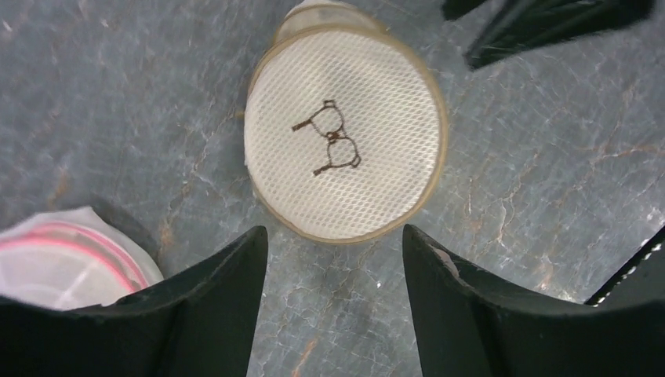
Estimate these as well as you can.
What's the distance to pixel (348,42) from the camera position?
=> 24.8cm
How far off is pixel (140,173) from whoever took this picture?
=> 30.1cm
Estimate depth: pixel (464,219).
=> 31.9cm
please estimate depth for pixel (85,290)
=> 26.9cm
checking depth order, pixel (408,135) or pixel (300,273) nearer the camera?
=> pixel (408,135)
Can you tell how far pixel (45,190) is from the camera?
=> 29.7cm
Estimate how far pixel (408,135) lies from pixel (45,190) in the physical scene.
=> 31.8cm
